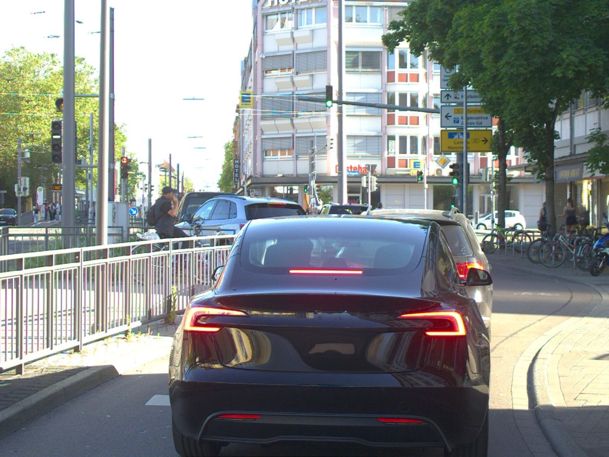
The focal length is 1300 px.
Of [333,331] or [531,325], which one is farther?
[531,325]

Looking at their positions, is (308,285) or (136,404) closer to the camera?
(308,285)

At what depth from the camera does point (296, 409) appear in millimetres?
6832

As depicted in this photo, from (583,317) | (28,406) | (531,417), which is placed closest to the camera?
(28,406)

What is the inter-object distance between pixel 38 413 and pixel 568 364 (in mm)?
5669

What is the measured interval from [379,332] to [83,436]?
8.68ft

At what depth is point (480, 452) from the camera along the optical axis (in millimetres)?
7367

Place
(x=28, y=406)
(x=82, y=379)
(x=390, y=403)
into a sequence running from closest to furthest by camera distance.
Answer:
(x=390, y=403)
(x=28, y=406)
(x=82, y=379)

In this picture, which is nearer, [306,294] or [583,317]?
[306,294]

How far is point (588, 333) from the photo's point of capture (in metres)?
15.4

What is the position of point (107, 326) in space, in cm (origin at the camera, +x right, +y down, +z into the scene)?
(-188, 93, 1238)

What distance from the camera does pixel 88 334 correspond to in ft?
38.4

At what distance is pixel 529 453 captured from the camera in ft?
27.0

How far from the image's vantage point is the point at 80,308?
11.4m

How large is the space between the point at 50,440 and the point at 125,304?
14.1 feet

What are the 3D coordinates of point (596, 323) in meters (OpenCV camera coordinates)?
(3.79, 1.22, 17.00)

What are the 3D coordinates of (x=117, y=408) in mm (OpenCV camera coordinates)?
(-1379, 1321, 9604)

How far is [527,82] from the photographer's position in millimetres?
28778

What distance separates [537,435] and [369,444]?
8.32ft

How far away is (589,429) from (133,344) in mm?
5245

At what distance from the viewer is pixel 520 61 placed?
91.6 ft

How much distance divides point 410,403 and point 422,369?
8.2 inches

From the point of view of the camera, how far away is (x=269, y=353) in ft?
22.6
